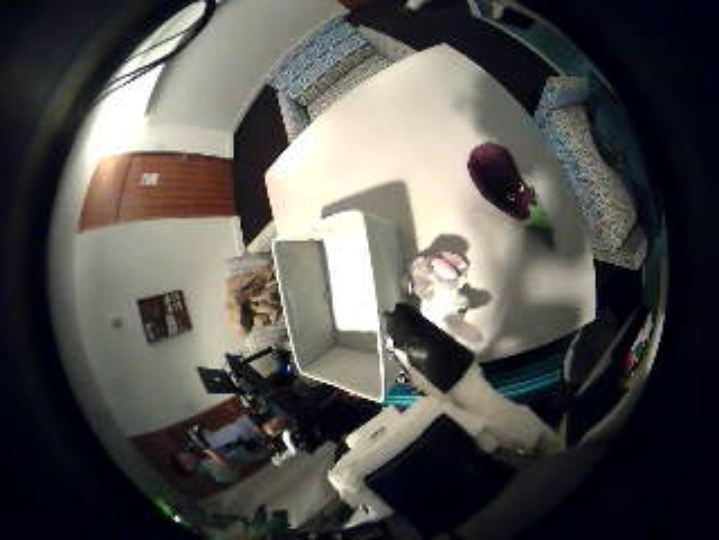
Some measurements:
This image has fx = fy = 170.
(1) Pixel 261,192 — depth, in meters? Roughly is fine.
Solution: About 1.97 m.
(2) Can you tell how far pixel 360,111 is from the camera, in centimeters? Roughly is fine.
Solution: About 36 cm.
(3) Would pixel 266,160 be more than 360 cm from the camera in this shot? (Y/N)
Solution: N.
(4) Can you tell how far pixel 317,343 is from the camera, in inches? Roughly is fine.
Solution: About 17 in.
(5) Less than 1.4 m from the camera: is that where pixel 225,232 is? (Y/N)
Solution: N.
